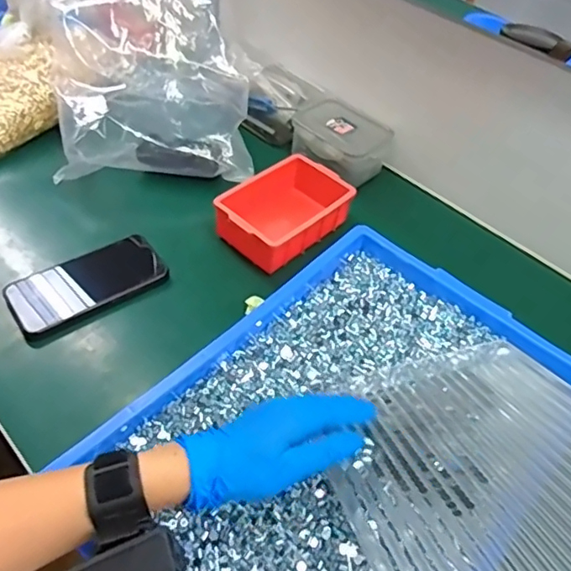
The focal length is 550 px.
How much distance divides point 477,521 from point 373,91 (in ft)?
2.212

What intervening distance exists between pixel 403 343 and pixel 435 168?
1.384 feet

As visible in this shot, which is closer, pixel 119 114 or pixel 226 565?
pixel 226 565

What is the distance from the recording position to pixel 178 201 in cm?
77.2

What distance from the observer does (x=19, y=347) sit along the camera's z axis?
0.537 m

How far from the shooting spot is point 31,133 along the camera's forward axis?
72.4cm

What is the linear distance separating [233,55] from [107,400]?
0.518m

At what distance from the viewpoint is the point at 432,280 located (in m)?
0.606

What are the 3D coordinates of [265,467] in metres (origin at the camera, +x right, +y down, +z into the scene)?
(-0.013, 0.122, 0.377)

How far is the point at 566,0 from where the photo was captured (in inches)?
64.80

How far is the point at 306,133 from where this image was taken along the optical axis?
28.66 inches

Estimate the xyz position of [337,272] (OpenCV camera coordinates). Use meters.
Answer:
(0.059, -0.015, 0.620)

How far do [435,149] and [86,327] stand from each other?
0.605m

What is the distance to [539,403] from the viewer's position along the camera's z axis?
498 millimetres

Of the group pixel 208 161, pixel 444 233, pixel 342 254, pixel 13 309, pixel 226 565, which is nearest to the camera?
pixel 226 565

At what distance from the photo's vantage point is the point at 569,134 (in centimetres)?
78.4

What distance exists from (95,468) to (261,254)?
30.0 centimetres

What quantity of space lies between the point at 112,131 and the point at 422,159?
19.02 inches

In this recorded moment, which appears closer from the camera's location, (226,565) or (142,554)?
(142,554)

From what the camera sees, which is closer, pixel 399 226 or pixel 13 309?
pixel 13 309

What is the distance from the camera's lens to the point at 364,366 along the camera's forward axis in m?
0.547

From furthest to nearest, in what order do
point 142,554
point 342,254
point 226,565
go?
point 342,254
point 226,565
point 142,554

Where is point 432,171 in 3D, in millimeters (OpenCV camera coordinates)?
(239, -185, 894)
